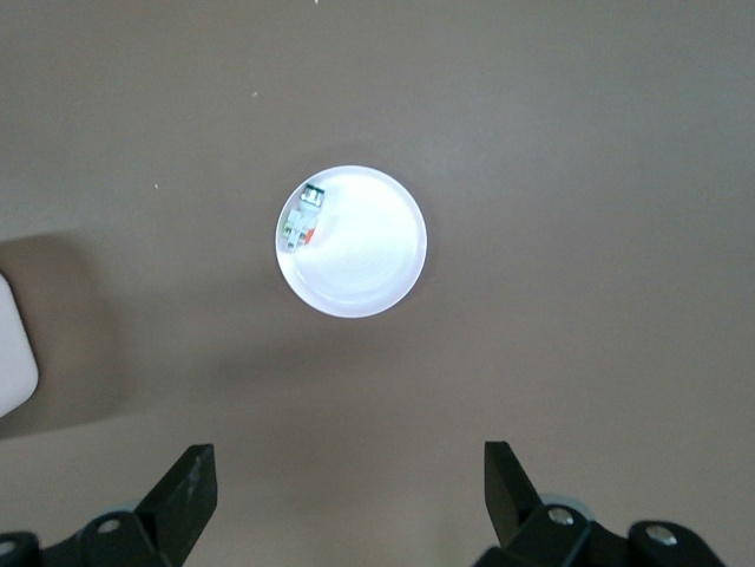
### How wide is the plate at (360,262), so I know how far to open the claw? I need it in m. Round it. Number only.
0.19

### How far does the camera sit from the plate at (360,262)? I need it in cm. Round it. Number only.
58

